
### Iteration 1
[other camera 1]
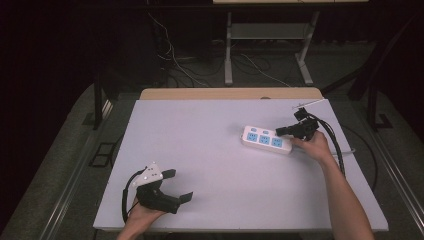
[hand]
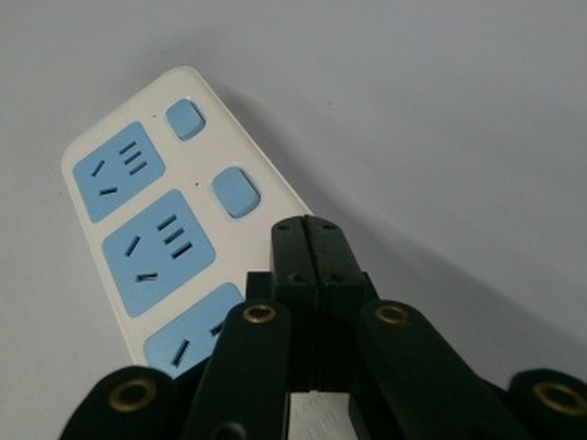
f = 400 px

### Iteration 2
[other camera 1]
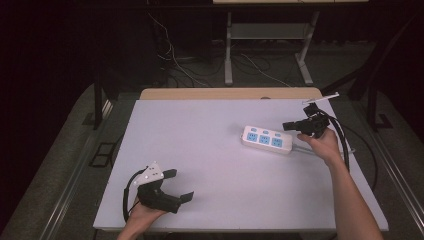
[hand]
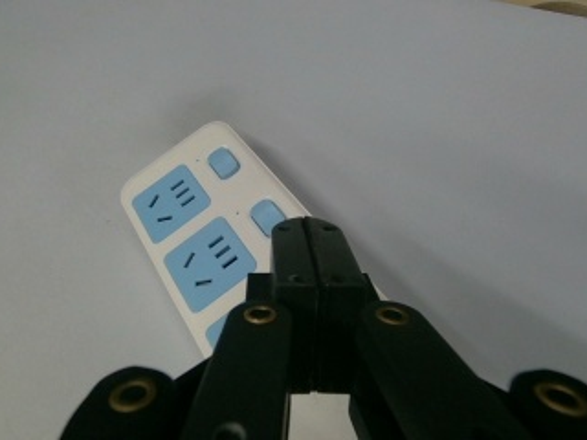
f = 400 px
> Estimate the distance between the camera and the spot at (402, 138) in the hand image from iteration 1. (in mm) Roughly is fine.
Around 154 mm.
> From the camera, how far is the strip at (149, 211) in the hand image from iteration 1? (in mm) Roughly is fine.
Close to 135 mm.
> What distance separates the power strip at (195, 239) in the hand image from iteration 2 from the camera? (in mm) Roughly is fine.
179 mm, roughly.
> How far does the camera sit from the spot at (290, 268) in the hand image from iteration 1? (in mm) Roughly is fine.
79 mm.
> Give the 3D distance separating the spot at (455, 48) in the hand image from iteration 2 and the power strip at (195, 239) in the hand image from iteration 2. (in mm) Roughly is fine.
That's roughly 181 mm.
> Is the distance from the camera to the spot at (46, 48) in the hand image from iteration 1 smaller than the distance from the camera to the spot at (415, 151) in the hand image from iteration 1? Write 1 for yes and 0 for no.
0
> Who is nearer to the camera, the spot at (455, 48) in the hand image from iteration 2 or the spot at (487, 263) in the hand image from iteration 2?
Looks like the spot at (487, 263) in the hand image from iteration 2.
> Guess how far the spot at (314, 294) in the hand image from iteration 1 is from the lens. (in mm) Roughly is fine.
Estimated at 75 mm.
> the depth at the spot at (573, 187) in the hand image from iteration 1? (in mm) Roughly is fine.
131 mm or so.
